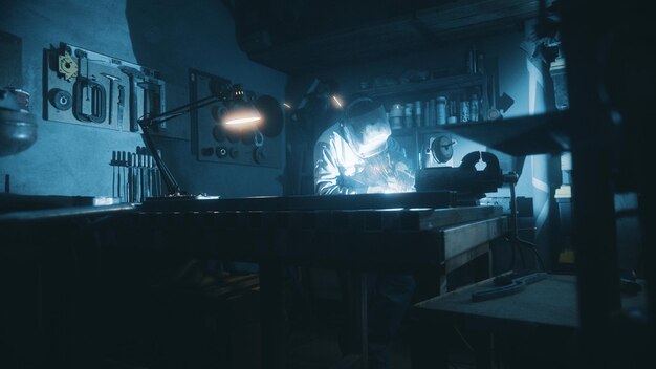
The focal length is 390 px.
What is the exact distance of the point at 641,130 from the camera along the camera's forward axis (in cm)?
55

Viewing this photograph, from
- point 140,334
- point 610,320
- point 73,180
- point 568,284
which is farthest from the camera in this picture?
point 73,180

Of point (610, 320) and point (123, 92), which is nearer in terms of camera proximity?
point (610, 320)

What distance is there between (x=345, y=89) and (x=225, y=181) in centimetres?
189

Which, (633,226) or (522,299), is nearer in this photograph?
(522,299)

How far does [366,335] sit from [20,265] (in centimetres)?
156

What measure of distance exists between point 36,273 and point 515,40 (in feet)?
13.8

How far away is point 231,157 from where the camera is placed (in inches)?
158

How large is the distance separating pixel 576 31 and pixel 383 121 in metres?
2.22

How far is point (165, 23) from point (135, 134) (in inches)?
45.1

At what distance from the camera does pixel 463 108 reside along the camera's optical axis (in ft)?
12.6

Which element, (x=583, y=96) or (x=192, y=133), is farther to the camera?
(x=192, y=133)

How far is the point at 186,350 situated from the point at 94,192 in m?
1.48

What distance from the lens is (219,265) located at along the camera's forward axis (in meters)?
3.12

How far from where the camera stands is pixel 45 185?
8.22ft

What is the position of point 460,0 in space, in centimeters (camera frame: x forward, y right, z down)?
(329, 111, -154)

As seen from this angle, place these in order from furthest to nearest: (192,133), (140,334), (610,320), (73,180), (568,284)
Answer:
(192,133), (73,180), (140,334), (568,284), (610,320)

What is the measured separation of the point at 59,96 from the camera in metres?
2.56

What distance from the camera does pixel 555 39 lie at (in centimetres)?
338

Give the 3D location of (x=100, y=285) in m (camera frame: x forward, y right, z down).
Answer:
(2.18, -1.27, 0.56)

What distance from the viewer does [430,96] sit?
423 centimetres

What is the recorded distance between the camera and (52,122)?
2.57 m

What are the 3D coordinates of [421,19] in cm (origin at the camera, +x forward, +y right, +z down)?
(361, 86, -152)
